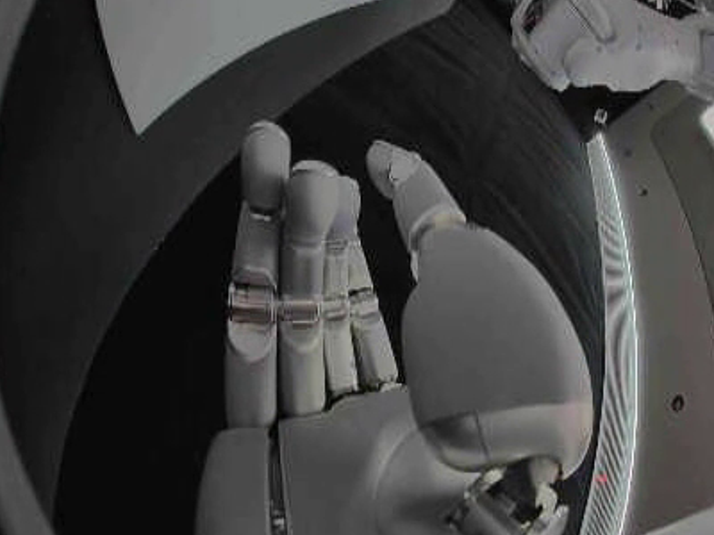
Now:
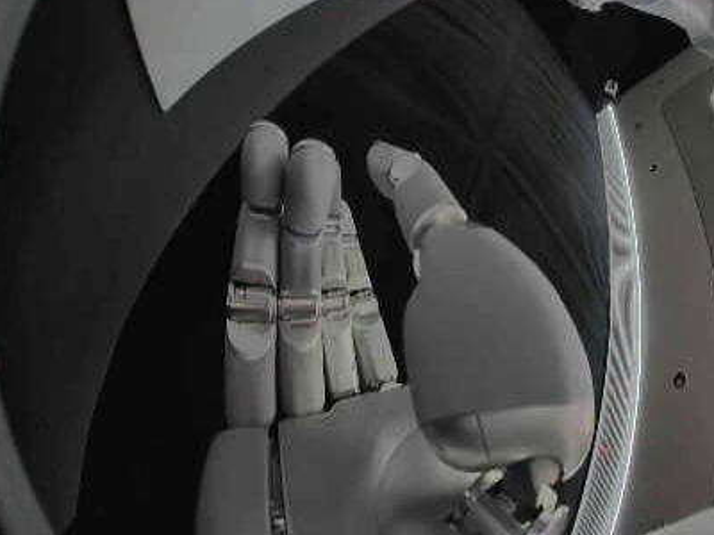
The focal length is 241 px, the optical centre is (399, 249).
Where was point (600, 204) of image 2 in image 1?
[592, 230]
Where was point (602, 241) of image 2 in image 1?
[594, 267]
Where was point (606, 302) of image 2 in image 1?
[600, 329]
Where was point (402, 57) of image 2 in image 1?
[394, 90]
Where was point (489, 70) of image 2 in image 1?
[481, 102]
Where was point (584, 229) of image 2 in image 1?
[576, 257]
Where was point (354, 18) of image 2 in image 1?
[342, 46]
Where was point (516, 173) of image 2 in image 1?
[508, 204]
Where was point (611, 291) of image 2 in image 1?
[605, 318]
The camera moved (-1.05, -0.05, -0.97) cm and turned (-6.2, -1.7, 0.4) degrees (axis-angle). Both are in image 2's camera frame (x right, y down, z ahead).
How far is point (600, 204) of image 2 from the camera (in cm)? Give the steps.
In image 1: (592, 230)
Lens distortion: too large to triangulate
Depth: about 174.4 cm
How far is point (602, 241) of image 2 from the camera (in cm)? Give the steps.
In image 1: (594, 267)
Lens distortion: too large to triangulate
Depth: about 162.9 cm
